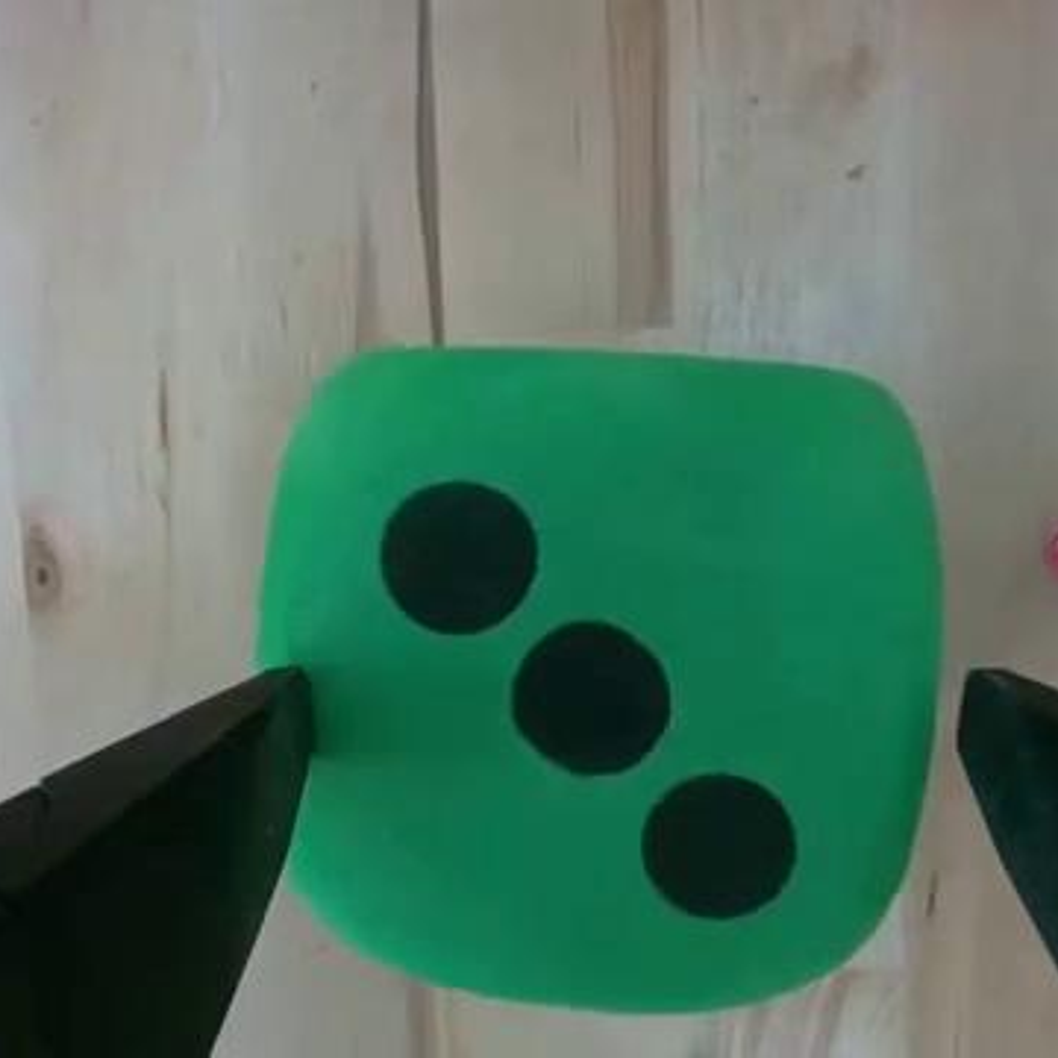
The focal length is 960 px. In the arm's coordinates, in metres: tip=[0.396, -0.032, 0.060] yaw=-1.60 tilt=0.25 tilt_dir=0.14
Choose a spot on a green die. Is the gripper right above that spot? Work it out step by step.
Green die: at (601, 592)
Where the gripper would land: (643, 703)
Gap right in the image ≈ -0.004 m
Gap up in the image ≈ 0.013 m
Image right, in the arm's axes = (cos(yaw), sin(yaw)) = (cos(-1.60), sin(-1.60)) = (-0.029, -1.000)
Image up, in the arm's axes = (-sin(yaw), cos(yaw)) = (1.000, -0.029)
Move = gap right * image right + gap up * image up = -0.004 * (-0.029, -1.000) + 0.013 * (1.000, -0.029) = (0.013, 0.004) m
Target = tip + move = (0.396, -0.032) + (0.013, 0.004) = (0.409, -0.028) m
Length of the move = sqrt(0.013^2 + 0.004^2) = 0.014 m
Lined up (within 0.02 m)? 0.014 < 0.02, so yes
